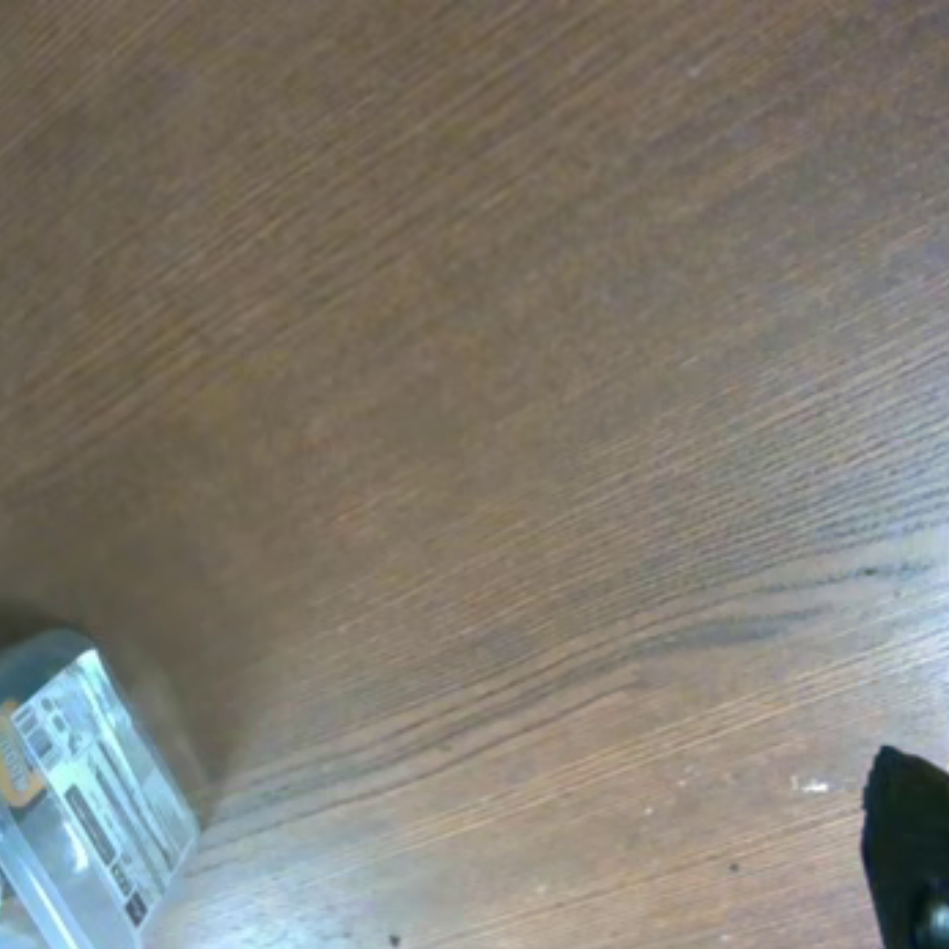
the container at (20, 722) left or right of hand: left
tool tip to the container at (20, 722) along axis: 161 mm
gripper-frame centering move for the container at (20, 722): left by 115 mm, then down by 119 mm
